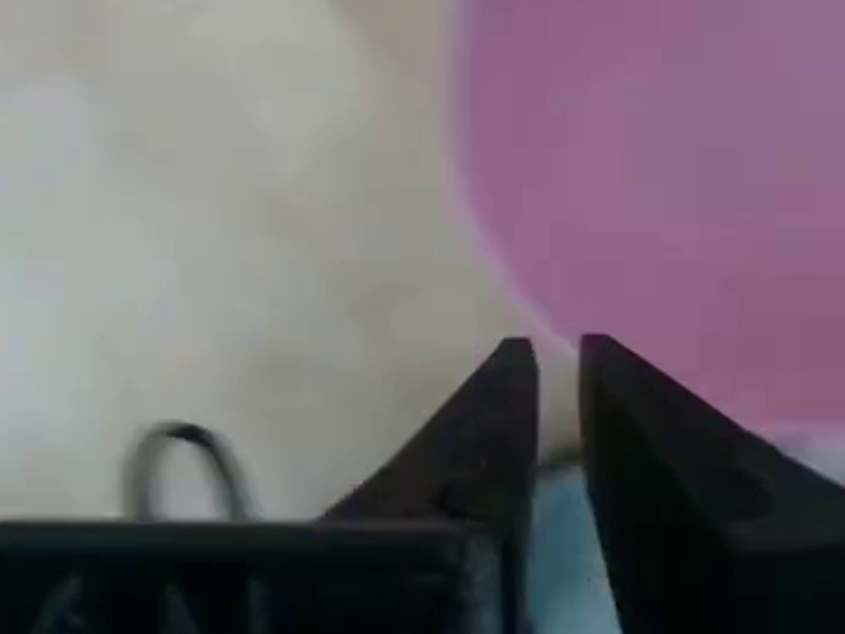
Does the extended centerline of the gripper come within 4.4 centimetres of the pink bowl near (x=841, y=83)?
no

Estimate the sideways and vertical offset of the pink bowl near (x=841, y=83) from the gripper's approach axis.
Right: 89 millimetres; up: 22 millimetres.

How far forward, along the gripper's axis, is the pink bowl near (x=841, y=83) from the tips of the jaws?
About 113 millimetres.

